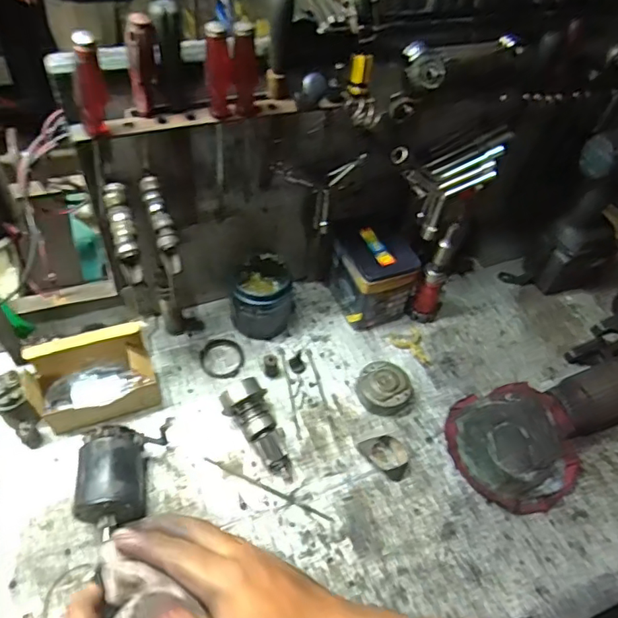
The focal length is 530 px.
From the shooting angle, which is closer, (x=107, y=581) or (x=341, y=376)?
(x=107, y=581)

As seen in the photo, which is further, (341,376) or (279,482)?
(341,376)

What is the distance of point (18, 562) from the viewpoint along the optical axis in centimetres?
58.3

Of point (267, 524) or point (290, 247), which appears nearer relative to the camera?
point (267, 524)

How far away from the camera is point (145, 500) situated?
0.63 metres

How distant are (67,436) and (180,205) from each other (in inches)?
13.24

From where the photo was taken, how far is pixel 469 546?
64.3 centimetres

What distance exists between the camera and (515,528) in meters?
0.66

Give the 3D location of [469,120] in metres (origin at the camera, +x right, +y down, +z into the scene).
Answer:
(0.217, -0.255, 0.710)

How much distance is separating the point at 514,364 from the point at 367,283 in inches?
10.95

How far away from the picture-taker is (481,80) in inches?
26.55

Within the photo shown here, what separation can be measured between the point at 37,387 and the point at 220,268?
0.964ft

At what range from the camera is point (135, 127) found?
531mm

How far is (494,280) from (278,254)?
389 mm

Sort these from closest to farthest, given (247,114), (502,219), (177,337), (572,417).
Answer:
(247,114), (572,417), (177,337), (502,219)

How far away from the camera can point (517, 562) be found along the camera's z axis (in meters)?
0.64

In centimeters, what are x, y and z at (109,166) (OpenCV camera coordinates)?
(-22.4, -16.1, 59.0)

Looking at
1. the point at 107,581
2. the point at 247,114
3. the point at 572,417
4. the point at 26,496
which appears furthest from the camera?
the point at 572,417

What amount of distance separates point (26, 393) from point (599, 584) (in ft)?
2.40

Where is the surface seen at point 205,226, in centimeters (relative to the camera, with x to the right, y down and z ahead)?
(-14.2, -11.2, 71.7)

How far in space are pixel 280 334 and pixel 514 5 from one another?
1.720 ft

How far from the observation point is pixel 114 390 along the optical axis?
67.0cm

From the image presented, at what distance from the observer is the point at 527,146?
792mm
